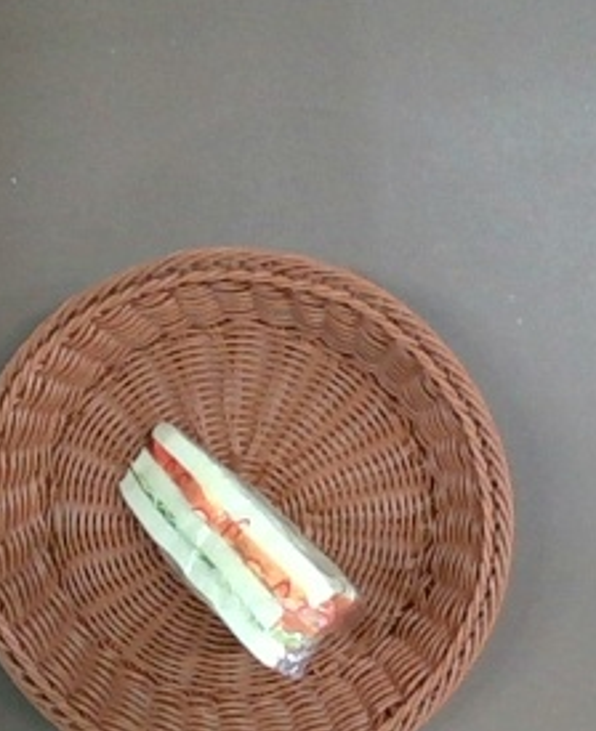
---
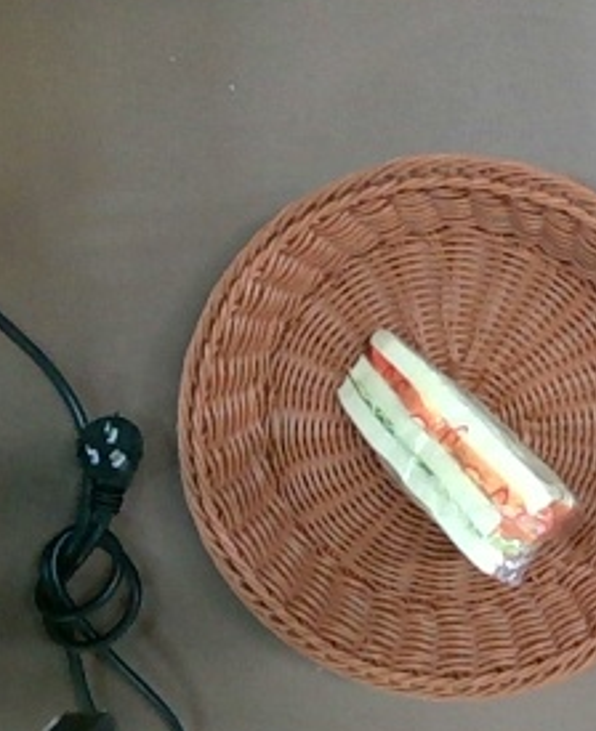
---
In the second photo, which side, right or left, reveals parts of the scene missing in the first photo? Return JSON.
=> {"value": "left"}
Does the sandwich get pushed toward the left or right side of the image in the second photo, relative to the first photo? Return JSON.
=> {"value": "right"}
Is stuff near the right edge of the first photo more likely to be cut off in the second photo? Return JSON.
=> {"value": "yes"}
